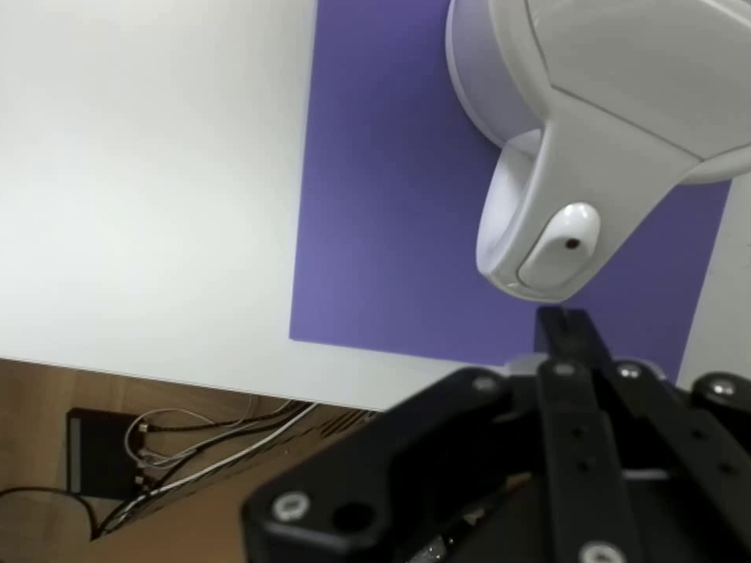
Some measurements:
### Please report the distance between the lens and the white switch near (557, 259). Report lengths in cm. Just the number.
18.4

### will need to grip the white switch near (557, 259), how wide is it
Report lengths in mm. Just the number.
18

